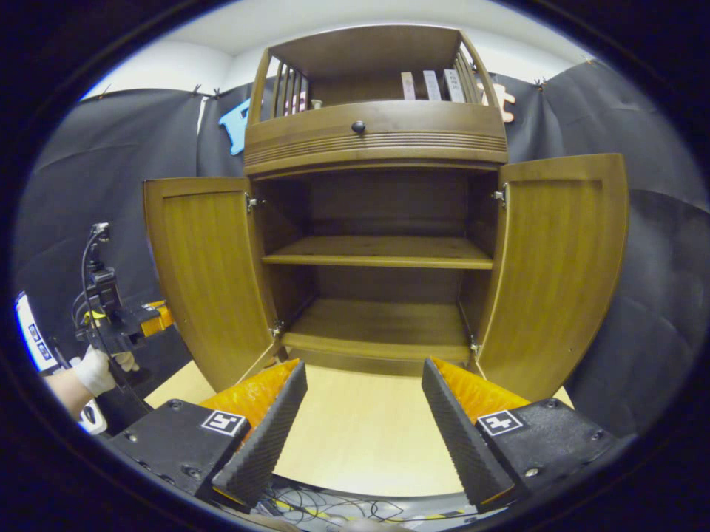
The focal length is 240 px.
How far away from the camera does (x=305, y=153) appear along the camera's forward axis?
0.434 meters

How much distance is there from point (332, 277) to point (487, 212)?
2.024 ft

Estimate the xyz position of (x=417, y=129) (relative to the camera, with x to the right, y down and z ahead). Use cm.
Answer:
(11.8, -30.1, 37.4)

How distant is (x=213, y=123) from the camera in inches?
33.91

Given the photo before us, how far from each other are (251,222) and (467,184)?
2.251 ft

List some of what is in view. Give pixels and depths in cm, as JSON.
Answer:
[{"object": "brown wooden shoe cabinet", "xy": [377, 141], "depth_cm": 39.9}]

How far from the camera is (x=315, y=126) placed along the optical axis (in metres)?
0.413

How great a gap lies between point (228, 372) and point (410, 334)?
518 millimetres

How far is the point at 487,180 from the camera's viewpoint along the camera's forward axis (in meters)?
0.456

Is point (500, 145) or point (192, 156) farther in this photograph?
point (192, 156)

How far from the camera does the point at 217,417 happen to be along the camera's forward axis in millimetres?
65

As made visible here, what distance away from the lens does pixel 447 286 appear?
32.99 inches

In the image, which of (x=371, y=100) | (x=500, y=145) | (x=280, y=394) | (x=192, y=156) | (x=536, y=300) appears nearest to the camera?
(x=280, y=394)

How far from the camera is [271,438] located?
71 millimetres

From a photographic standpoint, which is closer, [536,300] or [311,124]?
[536,300]

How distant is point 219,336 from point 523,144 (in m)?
1.381

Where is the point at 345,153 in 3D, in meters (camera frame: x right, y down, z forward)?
(-0.020, -0.254, 0.420)

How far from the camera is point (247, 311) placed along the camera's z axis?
1.703 ft
